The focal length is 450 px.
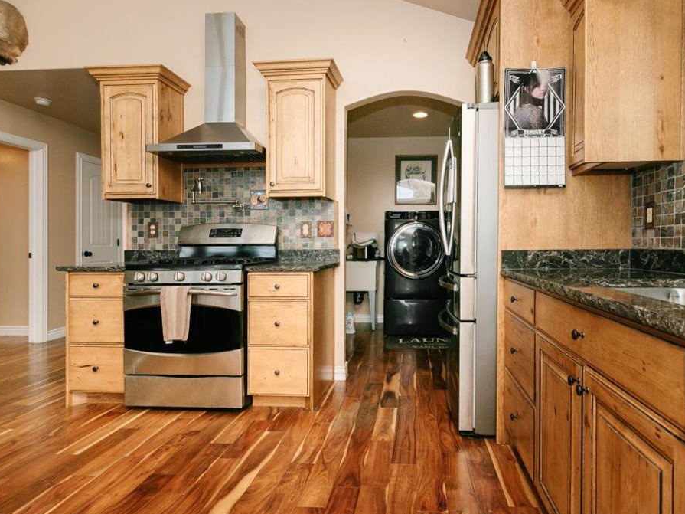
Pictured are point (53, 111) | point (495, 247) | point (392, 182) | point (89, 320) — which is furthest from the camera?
point (392, 182)

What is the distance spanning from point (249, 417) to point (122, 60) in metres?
2.79

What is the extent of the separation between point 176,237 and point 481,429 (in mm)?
2565

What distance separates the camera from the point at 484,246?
2205mm

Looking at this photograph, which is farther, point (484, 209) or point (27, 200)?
point (27, 200)

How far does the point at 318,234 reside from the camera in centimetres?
338

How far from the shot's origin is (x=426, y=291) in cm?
496

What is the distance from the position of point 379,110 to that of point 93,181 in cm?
359

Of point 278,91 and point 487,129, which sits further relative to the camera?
point 278,91

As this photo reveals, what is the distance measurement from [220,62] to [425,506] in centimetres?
308

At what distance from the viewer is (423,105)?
4.52m

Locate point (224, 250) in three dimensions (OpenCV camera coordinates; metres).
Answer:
(-0.85, -0.04, 3.39)

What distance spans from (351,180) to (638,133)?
4.54 meters

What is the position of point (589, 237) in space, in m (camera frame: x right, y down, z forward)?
(1.26, -0.10, 2.17)

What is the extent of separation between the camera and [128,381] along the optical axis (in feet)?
9.42

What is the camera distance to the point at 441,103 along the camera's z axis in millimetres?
4415

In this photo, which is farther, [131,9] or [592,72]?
[131,9]

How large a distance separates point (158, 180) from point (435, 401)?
2.39 m

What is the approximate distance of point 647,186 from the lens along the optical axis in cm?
200

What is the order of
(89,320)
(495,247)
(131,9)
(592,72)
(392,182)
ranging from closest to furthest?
(592,72), (495,247), (89,320), (131,9), (392,182)

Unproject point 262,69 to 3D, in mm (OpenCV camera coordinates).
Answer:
(-520, -1245, 3082)

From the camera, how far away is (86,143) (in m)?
5.74

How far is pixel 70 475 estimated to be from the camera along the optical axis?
6.60ft
